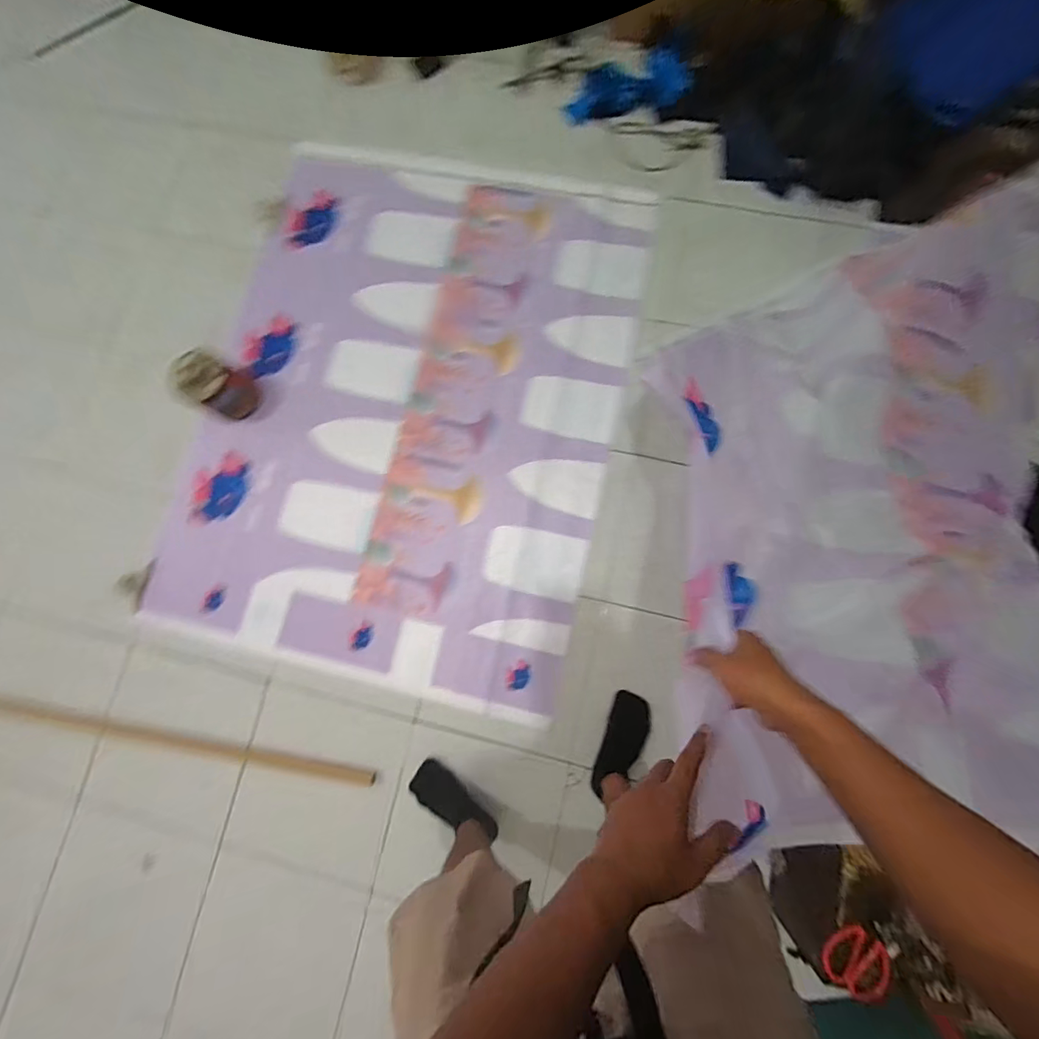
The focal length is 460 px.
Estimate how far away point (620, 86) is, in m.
1.319
